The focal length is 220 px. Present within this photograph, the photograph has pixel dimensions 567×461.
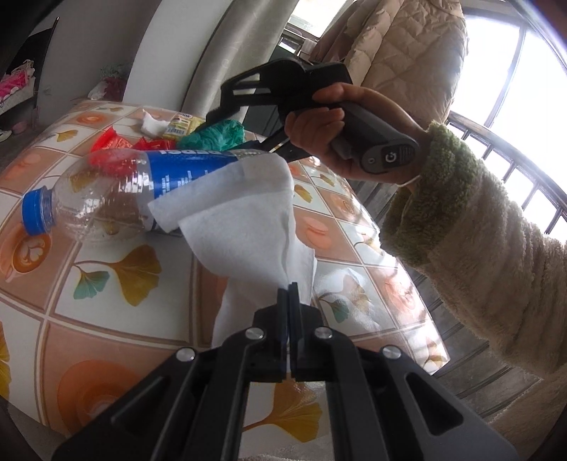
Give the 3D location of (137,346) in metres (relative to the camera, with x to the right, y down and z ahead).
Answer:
(-0.083, 0.062, 0.092)

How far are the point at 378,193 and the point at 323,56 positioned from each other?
2.946 feet

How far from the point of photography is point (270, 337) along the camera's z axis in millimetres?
79

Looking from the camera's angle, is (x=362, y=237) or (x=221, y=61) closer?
(x=362, y=237)

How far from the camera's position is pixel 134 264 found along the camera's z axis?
13.0cm

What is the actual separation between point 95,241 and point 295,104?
0.207 meters

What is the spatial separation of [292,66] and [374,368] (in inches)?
9.62

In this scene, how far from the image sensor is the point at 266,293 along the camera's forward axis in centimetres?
12.3

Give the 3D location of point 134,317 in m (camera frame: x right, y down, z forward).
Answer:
(-0.091, 0.049, 0.103)

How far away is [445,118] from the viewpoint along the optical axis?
644 millimetres

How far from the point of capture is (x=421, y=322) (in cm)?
23.5

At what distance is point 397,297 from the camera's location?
0.253m

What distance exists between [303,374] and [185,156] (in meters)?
0.152

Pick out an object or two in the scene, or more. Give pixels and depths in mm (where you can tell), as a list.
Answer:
- railing [526,167]
- crumpled green plastic bag [216,137]: 259 mm
- patterned table [106,312]: 94 mm
- white tissue [245,220]
- empty Pepsi bottle [106,184]: 101 mm

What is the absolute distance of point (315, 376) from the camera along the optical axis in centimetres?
6.6

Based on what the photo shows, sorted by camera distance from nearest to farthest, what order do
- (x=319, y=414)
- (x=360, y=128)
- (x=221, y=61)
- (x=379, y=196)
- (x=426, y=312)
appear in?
(x=319, y=414) → (x=360, y=128) → (x=426, y=312) → (x=221, y=61) → (x=379, y=196)

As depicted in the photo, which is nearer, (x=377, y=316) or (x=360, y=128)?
(x=360, y=128)

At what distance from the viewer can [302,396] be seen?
0.114 m
